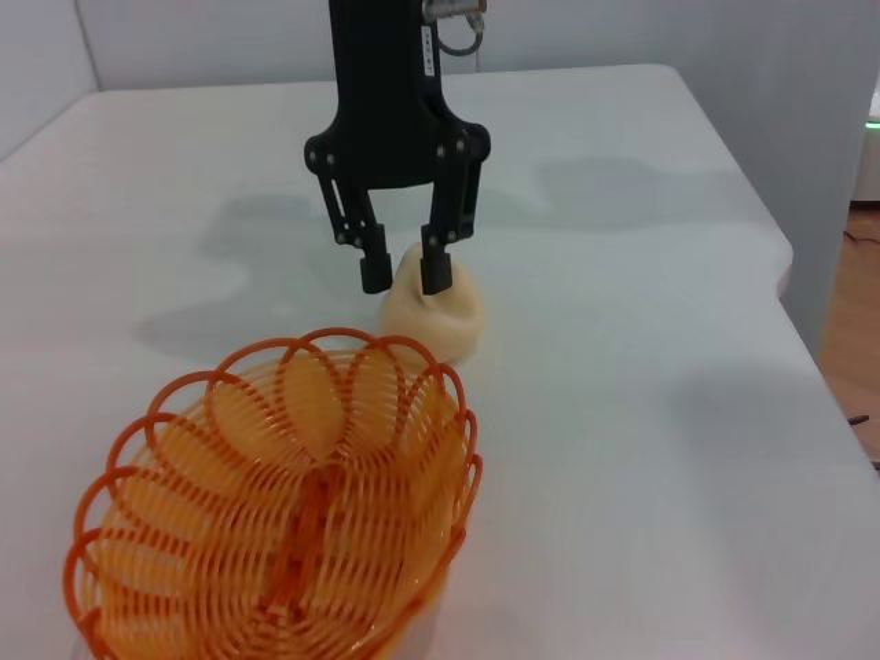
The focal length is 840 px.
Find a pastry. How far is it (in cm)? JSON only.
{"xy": [446, 315], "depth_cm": 41.1}
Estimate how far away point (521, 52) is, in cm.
82.8
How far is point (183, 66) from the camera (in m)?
0.83
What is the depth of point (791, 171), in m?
0.87
